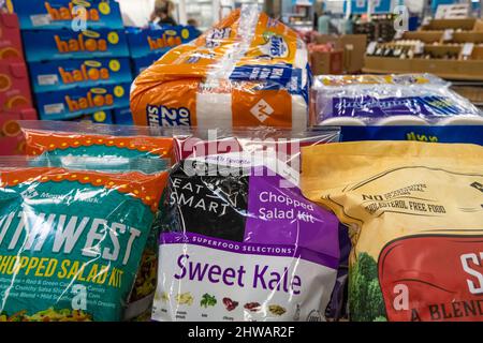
Input: Find the distance between the blue cardboard box @ (74, 44) and the camera.
Output: From the viewpoint of this photo, the blue cardboard box @ (74, 44) is 95.7in away.
Input: Find the distance between the spot at (365, 266) and the camera.
Output: From the viewpoint of this photo, the spot at (365, 266) is 27.8in away.
Input: Find the distance between the spot at (268, 161) and the camera.
Output: From the viewpoint of this photo, the spot at (268, 161) is 32.9in away.
Input: Find the distance between the spot at (245, 199) and the camera.
Output: From the viewpoint of this photo, the spot at (245, 199) is 31.0in away.
Input: Find the distance between the white and purple plastic bag @ (243, 245) and the camera.
Output: From the viewpoint of this photo, the white and purple plastic bag @ (243, 245) is 29.2in away.
Input: Find the distance between the spot at (479, 62) and the camera.
Output: From the viewpoint of this photo, the spot at (479, 62) is 109.1in away.
Input: In three-dimensional space, how far apart are the white and purple plastic bag @ (243, 245) and the blue cardboard box @ (74, 44)?
Output: Going straight from the white and purple plastic bag @ (243, 245) to the blue cardboard box @ (74, 44) covers 75.8in.
